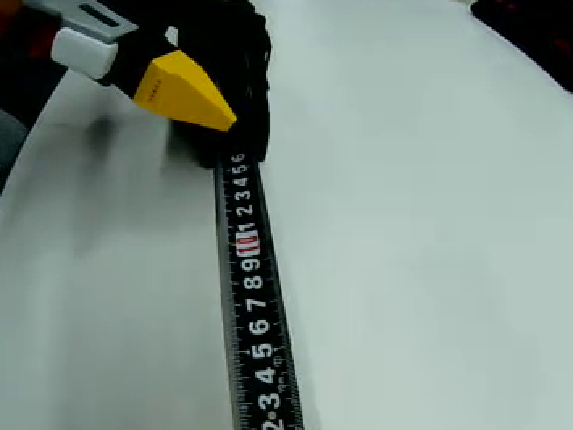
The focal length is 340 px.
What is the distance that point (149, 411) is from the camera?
0.12 metres

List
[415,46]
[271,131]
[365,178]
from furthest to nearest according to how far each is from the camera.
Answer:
[415,46] > [271,131] > [365,178]

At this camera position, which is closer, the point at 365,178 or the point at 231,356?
the point at 231,356

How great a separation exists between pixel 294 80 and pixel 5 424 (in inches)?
11.70

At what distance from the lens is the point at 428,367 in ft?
0.42

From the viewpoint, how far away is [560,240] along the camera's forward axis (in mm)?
169

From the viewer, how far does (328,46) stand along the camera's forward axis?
285 mm

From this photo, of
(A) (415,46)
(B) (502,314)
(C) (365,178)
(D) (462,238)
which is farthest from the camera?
(A) (415,46)

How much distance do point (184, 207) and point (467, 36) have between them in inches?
14.76

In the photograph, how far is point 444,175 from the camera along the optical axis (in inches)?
7.60

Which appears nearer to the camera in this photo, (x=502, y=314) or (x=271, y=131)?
(x=502, y=314)

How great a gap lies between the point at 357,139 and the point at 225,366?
153mm

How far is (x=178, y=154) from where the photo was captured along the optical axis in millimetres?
213

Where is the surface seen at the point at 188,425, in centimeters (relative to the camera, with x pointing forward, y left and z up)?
(11.8, 4.2, -8.5)

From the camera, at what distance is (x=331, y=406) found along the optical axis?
0.398 ft

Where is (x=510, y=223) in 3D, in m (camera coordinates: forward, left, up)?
(0.174, -0.133, 0.002)

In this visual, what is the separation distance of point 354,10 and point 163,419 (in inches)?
16.75

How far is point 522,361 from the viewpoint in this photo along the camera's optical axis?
12.8 cm

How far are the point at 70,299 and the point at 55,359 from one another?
0.110 ft

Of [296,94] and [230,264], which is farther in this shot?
[296,94]

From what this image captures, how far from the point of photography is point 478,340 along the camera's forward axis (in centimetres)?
13.5

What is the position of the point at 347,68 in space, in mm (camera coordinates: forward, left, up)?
(260, -49, 121)

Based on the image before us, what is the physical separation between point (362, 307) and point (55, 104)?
34.5 centimetres
